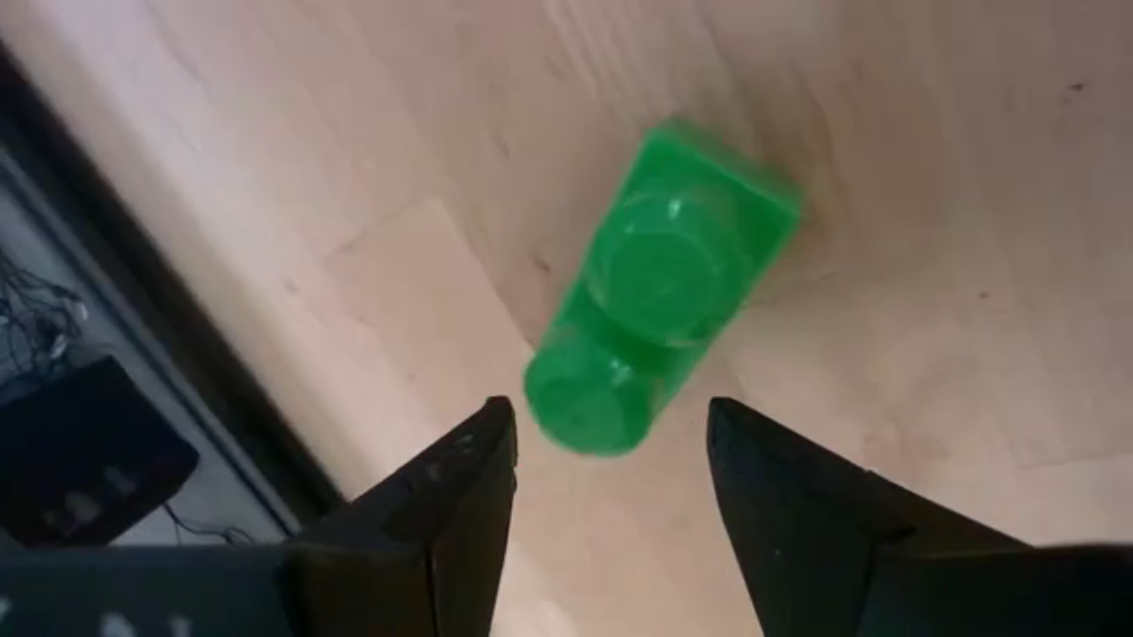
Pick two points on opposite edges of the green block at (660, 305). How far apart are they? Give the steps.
Physical size ≈ 2.6 cm
Opposite edges: (583, 259), (716, 339)
Size in pixels = √((716 − 583)² + (339 − 259)²) = 155 px
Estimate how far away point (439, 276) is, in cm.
14.9
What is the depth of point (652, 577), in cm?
16.9
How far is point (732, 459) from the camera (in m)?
0.101
